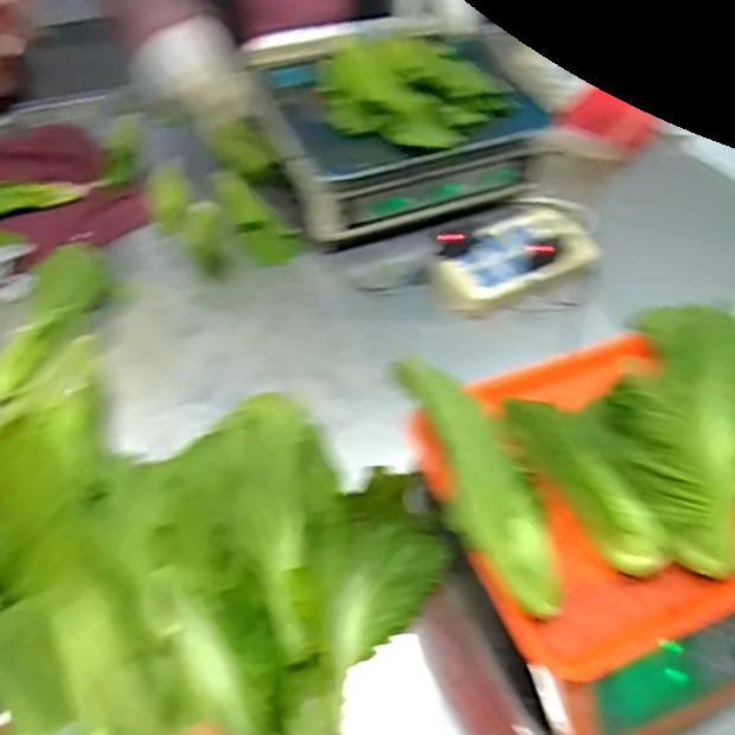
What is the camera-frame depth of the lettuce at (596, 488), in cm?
52.2
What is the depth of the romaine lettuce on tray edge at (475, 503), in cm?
49.4
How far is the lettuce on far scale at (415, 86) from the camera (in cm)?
83.0
